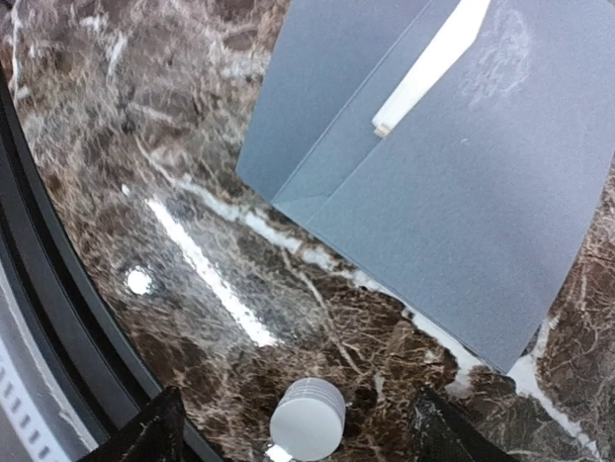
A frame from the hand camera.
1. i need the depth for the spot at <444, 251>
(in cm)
Seen from the camera, the spot at <444, 251> lies at a depth of 11.3 centimeters.
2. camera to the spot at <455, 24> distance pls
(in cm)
Seen from the camera, the spot at <455, 24> lies at a depth of 12.4 centimeters.
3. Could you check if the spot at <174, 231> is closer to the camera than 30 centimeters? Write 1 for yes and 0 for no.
1
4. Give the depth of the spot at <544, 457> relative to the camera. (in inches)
From the viewpoint of this photo, the spot at <544, 457> is 3.8 inches away.
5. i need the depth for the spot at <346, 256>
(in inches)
The distance between the lens and the spot at <346, 256> is 4.7 inches.
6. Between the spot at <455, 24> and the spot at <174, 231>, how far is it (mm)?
The actual distance between the spot at <174, 231> and the spot at <455, 24> is close to 154 millimeters.
